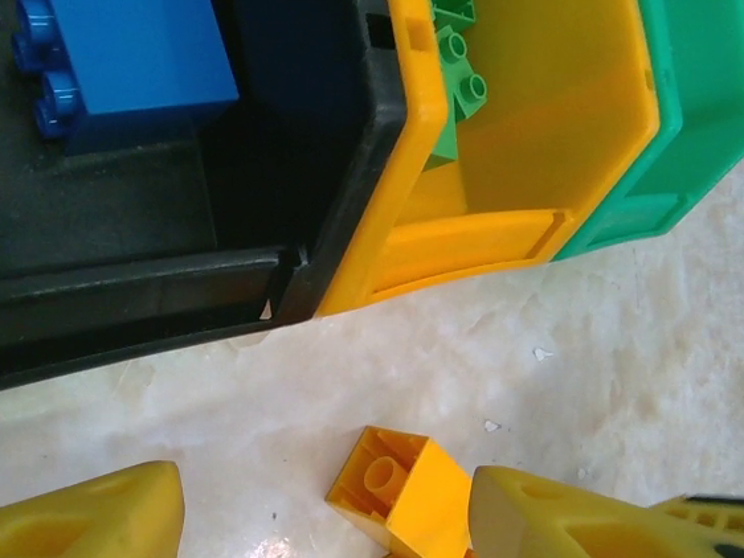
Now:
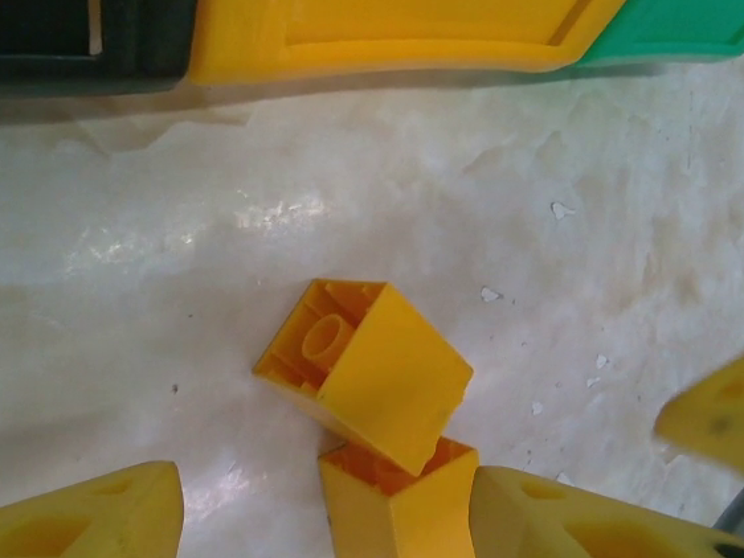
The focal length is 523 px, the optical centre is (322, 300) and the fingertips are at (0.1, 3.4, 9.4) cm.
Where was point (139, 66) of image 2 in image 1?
[288, 320]
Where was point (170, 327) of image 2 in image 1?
[271, 469]
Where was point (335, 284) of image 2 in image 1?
[385, 432]
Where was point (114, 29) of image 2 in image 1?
[282, 307]
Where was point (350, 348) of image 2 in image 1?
[405, 488]
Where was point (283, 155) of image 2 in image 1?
[347, 338]
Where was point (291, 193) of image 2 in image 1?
[352, 364]
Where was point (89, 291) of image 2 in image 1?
[221, 446]
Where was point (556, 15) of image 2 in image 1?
[531, 241]
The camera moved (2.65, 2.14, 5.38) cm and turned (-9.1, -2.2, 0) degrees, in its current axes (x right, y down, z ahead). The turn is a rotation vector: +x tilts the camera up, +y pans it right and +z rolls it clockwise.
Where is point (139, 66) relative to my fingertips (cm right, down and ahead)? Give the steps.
Same point in image 1: (288, 320)
Lens distortion: small
Without the rotation = (288, 320) rotated by (9.1, 2.2, 0) degrees = (308, 237)
Parallax in y = 237 - 66 = 171 px
Pixels from centre = 237 - 300 = -63 px
Depth = (focal length * move down - pixels from centre * move ahead) / parallax = (523 * 2.14 - (-63) * 5.38) / 171 = (1119.22 - (-338.94)) / 171 = 1458.16 / 171 = 8.5 cm
Right of the camera = (x - centre x) * depth / focal length = (139 - 322) * 8.5 / 523 = -3.0 cm
Down from the camera = (y - centre y) * depth / focal length = (66 - 300) * 8.5 / 523 = -3.8 cm
Offset = (right, down, depth) - fingertips = (-3.0, -3.8, 8.5) - (0.1, 3.4, 9.4) = (-3.1, -7.2, -0.9) cm
If I closed now, would that point be between the fingertips? no
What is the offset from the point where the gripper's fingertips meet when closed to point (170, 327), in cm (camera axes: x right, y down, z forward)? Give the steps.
Same point in image 1: (271, 469)
Lens distortion: small
Without the rotation = (271, 469) rotated by (9.1, 2.2, 0) degrees = (293, 381)
Parallax in x = 293 - 170 = 123 px
Pixels from centre = 293 - 322 = -29 px
Depth = (focal length * move right - pixels from centre * move ahead) / parallax = (523 * 2.65 - (-29) * 5.38) / 123 = (1385.95 - (-156.02)) / 123 = 1541.97 / 123 = 12.5 cm
Right of the camera = (x - centre x) * depth / focal length = (170 - 322) * 12.5 / 523 = -3.6 cm
Down from the camera = (y - centre y) * depth / focal length = (327 - 300) * 12.5 / 523 = 0.6 cm
Offset = (right, down, depth) - fingertips = (-3.6, 0.6, 12.5) - (0.1, 3.4, 9.4) = (-3.7, -2.8, 3.1) cm
If I closed now, would that point be between the fingertips? no
